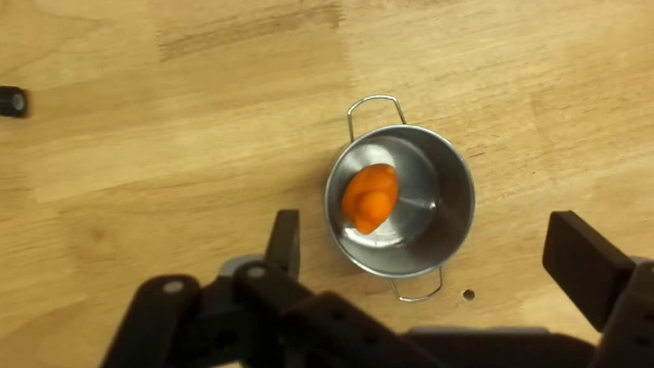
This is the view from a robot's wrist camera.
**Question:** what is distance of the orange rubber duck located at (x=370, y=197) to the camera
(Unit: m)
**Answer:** approx. 0.297 m

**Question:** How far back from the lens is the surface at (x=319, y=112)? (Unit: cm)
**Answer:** approx. 34.1 cm

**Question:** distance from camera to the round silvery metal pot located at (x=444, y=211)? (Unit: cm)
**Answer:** approx. 33.0 cm

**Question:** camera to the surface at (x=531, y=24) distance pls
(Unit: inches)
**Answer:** approx. 13.6 in

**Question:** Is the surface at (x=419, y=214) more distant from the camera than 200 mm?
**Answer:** yes

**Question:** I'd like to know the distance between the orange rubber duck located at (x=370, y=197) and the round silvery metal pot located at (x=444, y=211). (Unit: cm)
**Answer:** approx. 6.6 cm

